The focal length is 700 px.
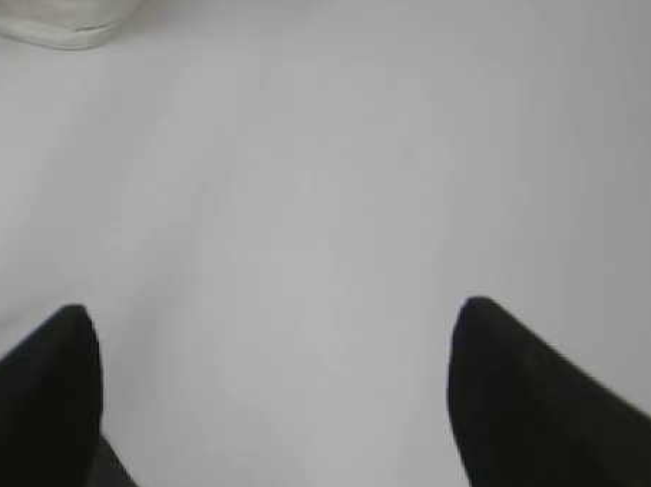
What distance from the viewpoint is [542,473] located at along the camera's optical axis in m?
0.089

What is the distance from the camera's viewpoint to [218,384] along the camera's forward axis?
0.347 metres

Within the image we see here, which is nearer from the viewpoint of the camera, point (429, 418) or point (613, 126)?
point (429, 418)

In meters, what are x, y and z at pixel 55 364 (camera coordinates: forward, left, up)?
(0.097, 0.037, -0.017)

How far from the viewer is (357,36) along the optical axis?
495 mm

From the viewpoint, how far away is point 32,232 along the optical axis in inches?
15.37

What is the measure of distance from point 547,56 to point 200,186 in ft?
0.845

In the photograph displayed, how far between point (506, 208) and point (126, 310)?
222 mm

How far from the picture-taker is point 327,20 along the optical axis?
1.649 feet

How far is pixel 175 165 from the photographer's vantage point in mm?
422

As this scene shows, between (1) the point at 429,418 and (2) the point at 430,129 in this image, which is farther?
(2) the point at 430,129

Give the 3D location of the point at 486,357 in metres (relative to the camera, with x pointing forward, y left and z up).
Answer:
(0.105, -0.023, -0.017)

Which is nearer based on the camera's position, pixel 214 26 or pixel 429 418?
pixel 429 418

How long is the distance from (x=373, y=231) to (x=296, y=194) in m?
0.051

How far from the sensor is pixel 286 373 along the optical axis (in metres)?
0.351

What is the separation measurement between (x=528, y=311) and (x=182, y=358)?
18.1 cm

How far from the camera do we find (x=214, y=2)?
510 mm

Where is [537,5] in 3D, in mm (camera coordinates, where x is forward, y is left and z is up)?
(522, -155, 175)

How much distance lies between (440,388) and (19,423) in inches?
11.25

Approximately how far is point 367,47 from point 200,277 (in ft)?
0.700

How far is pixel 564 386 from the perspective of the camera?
0.092m
